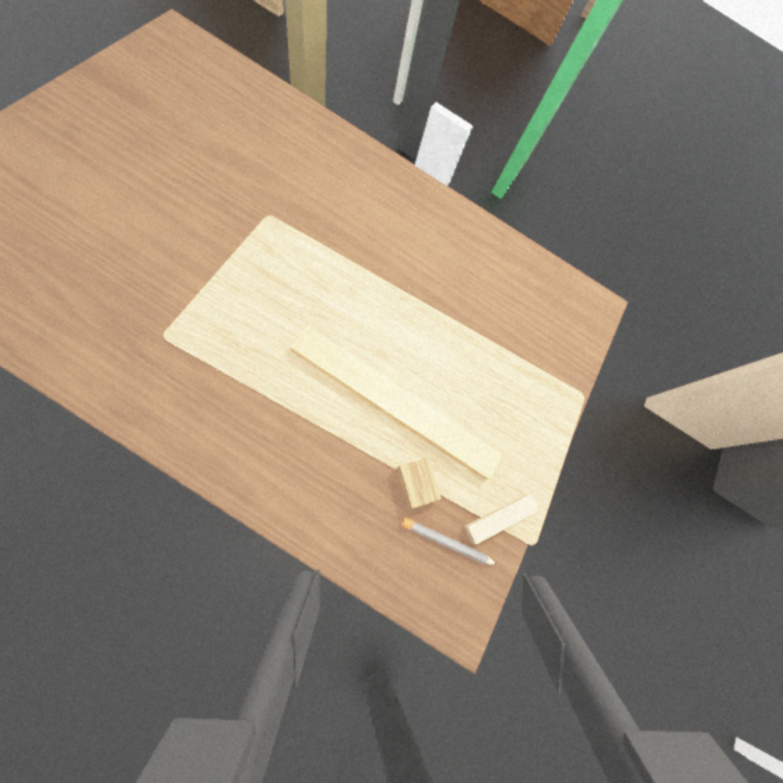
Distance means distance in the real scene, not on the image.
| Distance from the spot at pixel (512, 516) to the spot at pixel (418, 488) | 11 cm |
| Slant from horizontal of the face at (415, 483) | 0 deg |
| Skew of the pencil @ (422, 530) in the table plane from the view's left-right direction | 23 deg |
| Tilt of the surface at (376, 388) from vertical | 90 deg |
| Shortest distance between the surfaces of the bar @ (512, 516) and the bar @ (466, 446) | 4 cm |
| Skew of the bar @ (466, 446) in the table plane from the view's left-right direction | 32 deg |
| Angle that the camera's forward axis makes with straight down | 20 deg |
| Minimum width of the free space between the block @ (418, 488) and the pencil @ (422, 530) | 1 cm |
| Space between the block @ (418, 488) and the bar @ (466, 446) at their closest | 2 cm |
